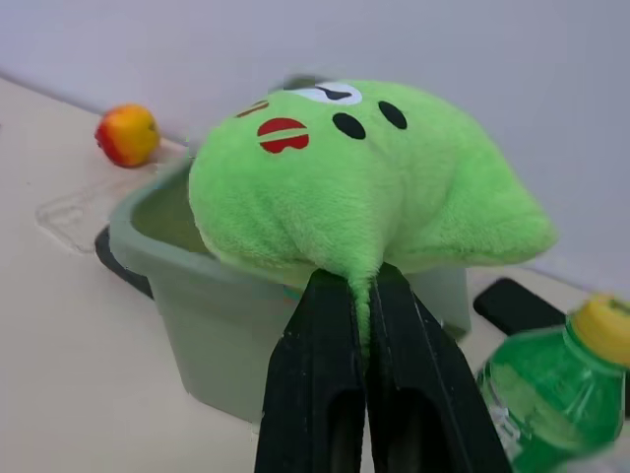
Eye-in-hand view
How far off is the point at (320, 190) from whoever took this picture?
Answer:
About 91 millimetres from the camera.
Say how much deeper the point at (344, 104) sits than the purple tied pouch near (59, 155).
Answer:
I don't see the purple tied pouch anywhere in the frame.
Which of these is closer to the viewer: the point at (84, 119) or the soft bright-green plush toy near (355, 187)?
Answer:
The soft bright-green plush toy near (355, 187) is nearer.
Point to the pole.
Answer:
I don't see the pole anywhere in the frame.
